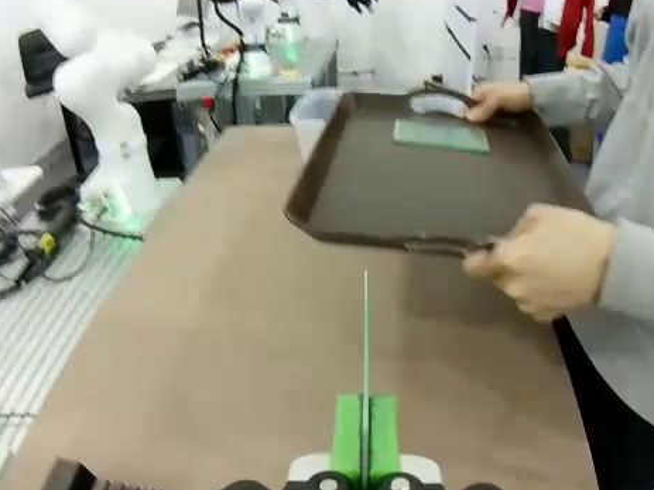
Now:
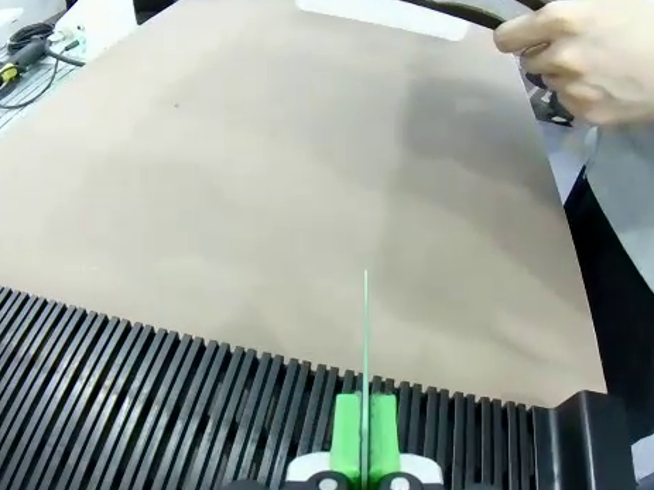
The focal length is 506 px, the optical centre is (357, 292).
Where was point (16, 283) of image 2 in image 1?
[147, 477]
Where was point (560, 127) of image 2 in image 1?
hidden
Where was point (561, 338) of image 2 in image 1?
[555, 453]
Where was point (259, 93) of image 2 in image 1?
[292, 273]
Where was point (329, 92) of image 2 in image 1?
[349, 261]
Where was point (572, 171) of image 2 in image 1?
hidden
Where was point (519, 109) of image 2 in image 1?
hidden
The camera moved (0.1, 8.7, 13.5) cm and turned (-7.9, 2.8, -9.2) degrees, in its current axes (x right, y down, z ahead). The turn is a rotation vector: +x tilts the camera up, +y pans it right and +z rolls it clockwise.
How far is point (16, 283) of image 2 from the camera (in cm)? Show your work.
Match in image 1: (147, 477)
Lens distortion: too large to triangulate
Estimated depth ~ 30.7 cm
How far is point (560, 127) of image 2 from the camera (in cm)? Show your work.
Match in image 1: hidden, so can't triangulate
Estimated depth ~ 251.5 cm
